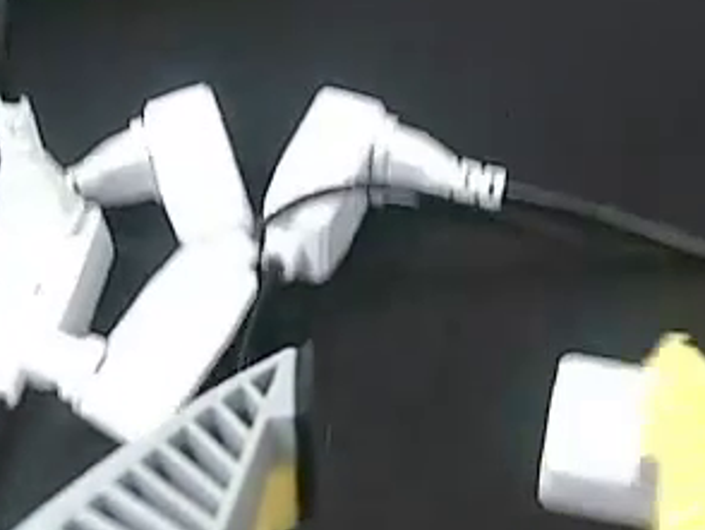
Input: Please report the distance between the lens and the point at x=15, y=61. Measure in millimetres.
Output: 367 millimetres.
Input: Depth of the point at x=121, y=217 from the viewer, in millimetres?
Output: 318 millimetres.
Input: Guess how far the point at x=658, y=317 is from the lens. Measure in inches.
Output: 11.3 inches.
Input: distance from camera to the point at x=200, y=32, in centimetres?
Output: 37.1 centimetres.
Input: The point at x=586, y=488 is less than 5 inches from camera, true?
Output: No.
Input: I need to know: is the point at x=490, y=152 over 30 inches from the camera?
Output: No.
